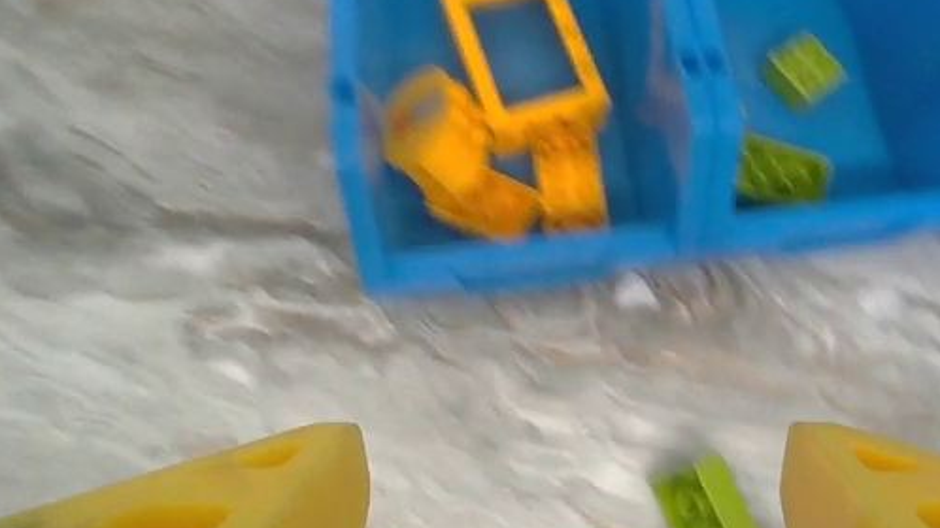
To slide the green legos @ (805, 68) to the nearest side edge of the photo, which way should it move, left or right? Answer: right
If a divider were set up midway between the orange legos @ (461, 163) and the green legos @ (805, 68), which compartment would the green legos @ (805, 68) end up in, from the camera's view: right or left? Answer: right
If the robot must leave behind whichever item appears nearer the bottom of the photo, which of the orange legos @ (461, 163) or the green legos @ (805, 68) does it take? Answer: the green legos
